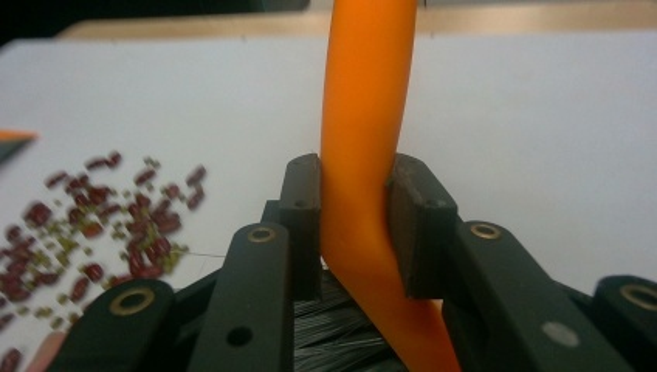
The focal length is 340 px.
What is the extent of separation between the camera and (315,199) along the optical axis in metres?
0.08

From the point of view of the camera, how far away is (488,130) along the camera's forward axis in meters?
0.22

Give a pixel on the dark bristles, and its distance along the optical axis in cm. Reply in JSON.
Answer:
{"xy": [333, 332], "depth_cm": 14.8}

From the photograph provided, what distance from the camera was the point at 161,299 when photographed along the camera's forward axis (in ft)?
0.19

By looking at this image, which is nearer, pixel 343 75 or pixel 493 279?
pixel 493 279

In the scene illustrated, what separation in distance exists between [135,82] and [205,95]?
0.331ft

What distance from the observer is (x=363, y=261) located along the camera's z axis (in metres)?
0.10

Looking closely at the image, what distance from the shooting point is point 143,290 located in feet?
0.20

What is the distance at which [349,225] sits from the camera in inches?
3.81

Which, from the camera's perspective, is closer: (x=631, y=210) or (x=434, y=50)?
(x=631, y=210)

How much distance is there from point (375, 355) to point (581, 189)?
141mm

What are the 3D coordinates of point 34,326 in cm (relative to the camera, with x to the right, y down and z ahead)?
(-15.9, 7.6, 18.2)

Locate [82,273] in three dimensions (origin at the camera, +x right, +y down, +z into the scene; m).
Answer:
(-0.146, 0.052, 0.199)

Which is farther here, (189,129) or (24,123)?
(24,123)

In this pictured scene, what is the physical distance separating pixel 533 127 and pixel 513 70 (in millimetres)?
67

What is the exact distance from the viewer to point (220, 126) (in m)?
0.27

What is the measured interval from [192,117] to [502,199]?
0.25m

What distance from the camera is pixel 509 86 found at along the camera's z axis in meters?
0.24

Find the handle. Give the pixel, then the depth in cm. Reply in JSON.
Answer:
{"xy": [364, 155], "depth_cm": 9.1}
